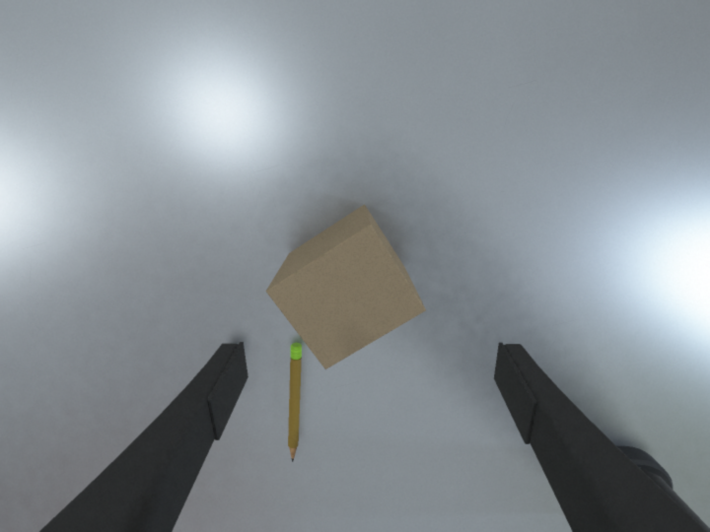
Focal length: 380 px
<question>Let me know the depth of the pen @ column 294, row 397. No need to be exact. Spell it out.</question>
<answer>Thirty-four centimetres</answer>
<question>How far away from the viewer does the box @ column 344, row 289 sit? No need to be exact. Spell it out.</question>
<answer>Twenty-two centimetres</answer>
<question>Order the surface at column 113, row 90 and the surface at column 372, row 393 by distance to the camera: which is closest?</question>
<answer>The surface at column 113, row 90</answer>
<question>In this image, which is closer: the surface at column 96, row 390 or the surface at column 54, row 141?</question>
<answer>The surface at column 54, row 141</answer>
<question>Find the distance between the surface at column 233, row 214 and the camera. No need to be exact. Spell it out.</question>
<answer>Thirty centimetres</answer>
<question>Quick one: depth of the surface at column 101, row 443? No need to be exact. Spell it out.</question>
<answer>Thirty-six centimetres</answer>
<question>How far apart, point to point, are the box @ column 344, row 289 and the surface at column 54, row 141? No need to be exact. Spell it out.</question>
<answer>Twenty-five centimetres</answer>
